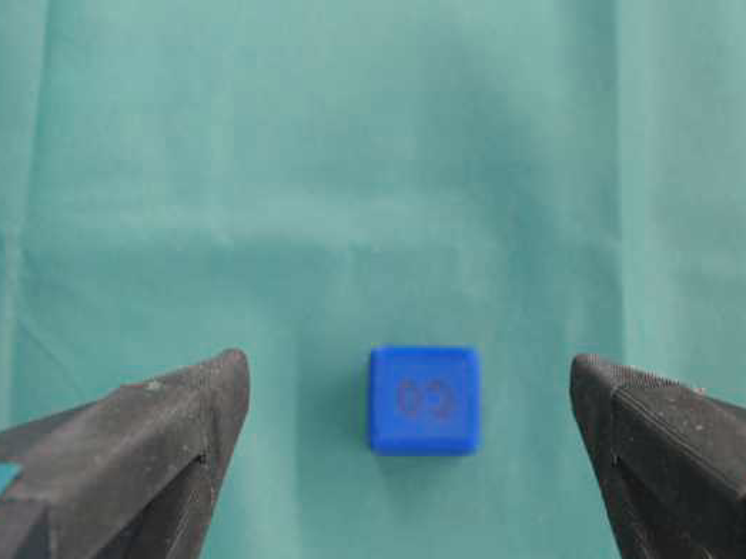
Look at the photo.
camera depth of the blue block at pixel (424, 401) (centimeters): 31.5
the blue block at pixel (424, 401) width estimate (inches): 1.5
